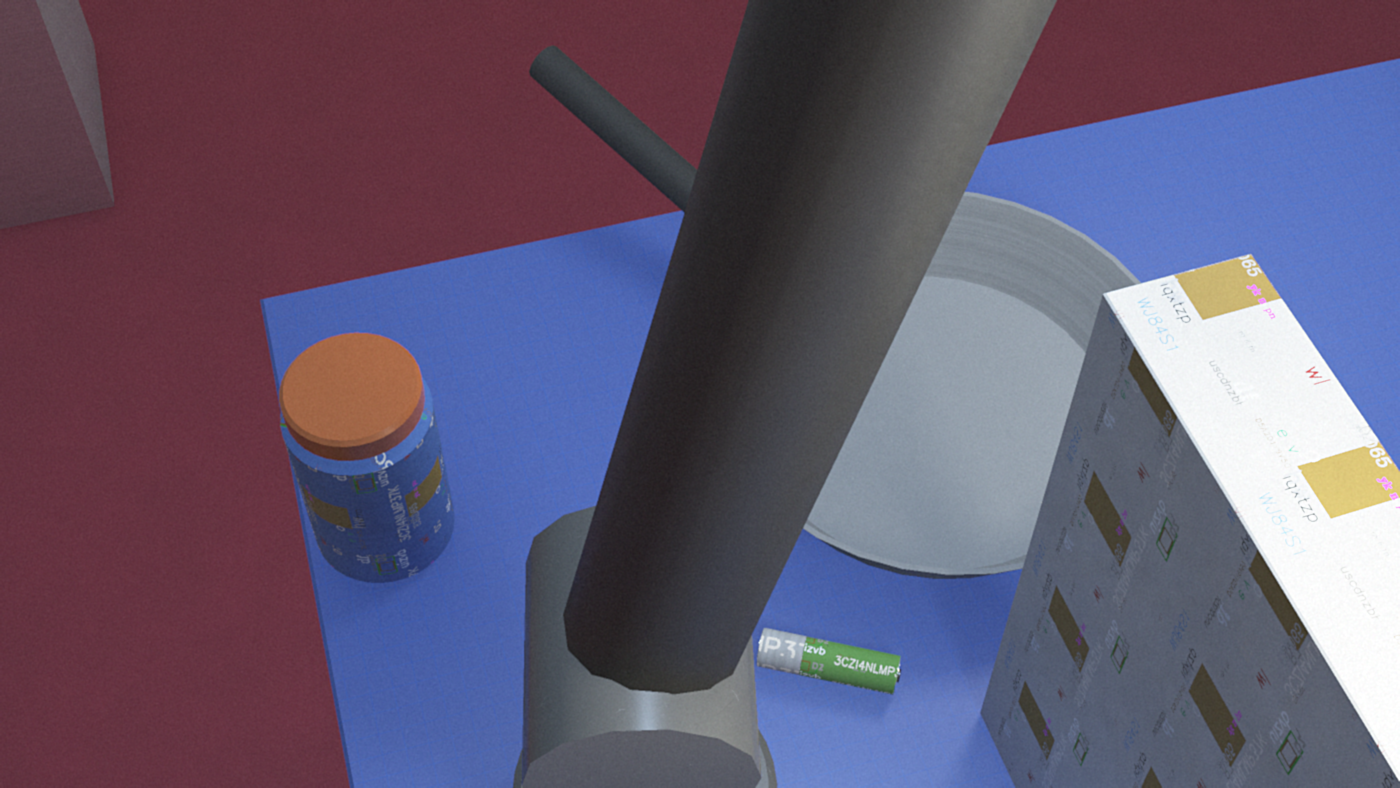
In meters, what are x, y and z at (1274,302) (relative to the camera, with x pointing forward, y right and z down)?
(0.576, 0.186, -0.030)

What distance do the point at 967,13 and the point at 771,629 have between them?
49.5 centimetres

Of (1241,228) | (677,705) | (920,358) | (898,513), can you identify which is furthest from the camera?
(1241,228)

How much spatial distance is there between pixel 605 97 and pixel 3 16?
1.013 m

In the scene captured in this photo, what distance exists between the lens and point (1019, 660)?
752mm

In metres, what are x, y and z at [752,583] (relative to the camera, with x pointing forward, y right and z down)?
(0.573, 0.017, 0.061)

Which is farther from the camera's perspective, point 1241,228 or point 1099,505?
point 1241,228

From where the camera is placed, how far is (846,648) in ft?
2.706

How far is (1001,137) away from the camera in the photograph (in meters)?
2.044

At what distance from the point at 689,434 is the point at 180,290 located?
1503mm

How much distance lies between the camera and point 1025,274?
961 mm

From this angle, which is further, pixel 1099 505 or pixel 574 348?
pixel 574 348

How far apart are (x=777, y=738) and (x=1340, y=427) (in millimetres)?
347

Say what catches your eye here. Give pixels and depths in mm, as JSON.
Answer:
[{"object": "battery", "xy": [828, 661], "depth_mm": 821}]

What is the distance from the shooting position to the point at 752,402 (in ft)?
1.605

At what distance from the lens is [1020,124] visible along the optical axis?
2.056 metres

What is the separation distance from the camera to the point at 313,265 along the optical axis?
192.5 cm

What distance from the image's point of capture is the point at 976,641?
847 millimetres
